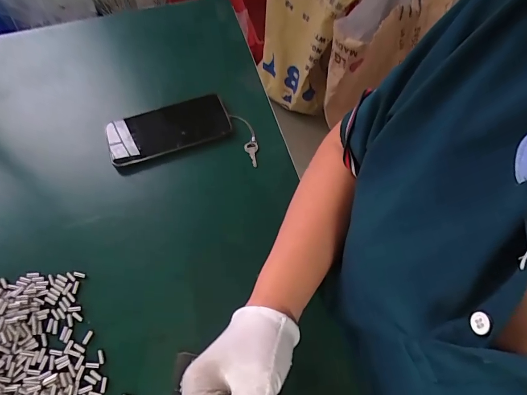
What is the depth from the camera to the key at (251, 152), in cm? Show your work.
Edge pixels: (245, 144), (257, 167)
Real size across the view ~ 3.4 cm
Size in the image = sqrt((257 - 245)**2 + (167 - 144)**2) = 26 px
Focal length ~ 360 px
Depth = focal length * real size / size in the image = 360 * 3.4 / 26 = 47.1 cm
